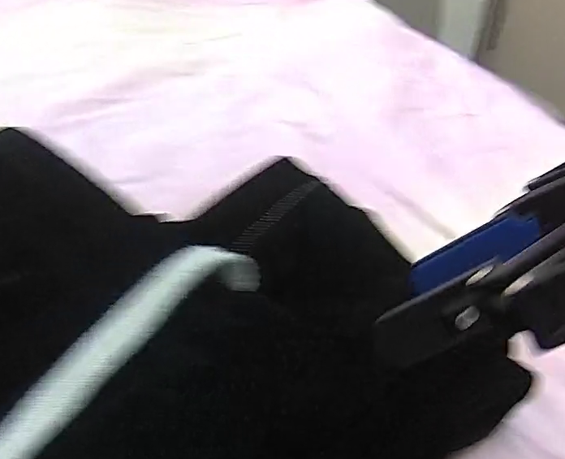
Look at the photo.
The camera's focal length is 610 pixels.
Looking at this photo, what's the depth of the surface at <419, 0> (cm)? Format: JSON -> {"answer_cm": 136.4}
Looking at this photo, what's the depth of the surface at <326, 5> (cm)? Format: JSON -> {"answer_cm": 88.9}
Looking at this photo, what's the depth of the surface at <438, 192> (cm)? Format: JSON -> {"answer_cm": 50.7}
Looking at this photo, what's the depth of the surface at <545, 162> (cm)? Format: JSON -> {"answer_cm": 59.3}
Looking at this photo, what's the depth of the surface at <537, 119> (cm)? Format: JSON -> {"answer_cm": 67.4}
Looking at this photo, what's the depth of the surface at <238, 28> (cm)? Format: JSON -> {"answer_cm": 74.2}
